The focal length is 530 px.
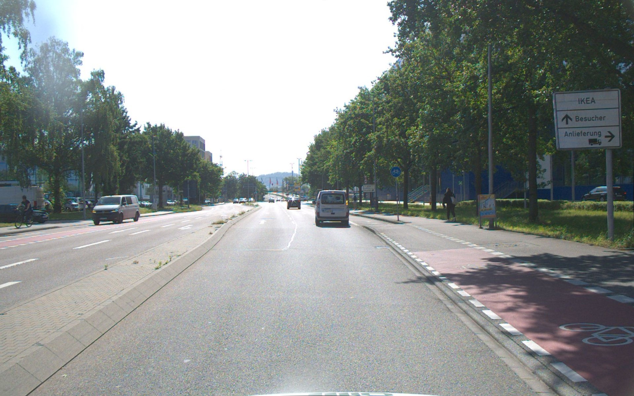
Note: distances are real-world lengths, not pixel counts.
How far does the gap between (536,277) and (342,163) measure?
63.9 metres

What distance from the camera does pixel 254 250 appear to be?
14.7 meters

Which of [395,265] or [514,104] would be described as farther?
[514,104]

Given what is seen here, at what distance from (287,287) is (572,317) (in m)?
4.37

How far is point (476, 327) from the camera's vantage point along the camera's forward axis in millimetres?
6209

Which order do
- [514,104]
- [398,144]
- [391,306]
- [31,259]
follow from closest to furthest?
[391,306] → [31,259] → [514,104] → [398,144]

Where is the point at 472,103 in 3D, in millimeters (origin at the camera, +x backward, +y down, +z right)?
(-27659, -4538, 7782)

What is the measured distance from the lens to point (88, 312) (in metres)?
6.09

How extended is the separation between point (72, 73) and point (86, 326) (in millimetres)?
48448

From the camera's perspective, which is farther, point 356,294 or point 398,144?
point 398,144

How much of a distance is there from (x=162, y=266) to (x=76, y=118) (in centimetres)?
4238

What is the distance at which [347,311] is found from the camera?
704cm

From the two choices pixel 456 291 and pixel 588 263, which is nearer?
pixel 456 291

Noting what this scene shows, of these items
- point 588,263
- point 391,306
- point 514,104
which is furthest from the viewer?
point 514,104

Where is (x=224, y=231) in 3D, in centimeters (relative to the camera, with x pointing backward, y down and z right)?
(-2141, 142, -394)

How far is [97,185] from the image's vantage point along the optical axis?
55.6 meters

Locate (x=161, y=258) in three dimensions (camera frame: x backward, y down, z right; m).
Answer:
(-11.32, 1.30, -3.40)

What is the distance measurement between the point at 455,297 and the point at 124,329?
15.6ft

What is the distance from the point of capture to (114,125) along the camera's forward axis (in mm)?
53975

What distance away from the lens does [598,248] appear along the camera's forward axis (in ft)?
40.5

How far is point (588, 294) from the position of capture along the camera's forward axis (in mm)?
7577

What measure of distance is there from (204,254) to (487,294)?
783 centimetres

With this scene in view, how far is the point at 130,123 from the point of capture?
65.9m
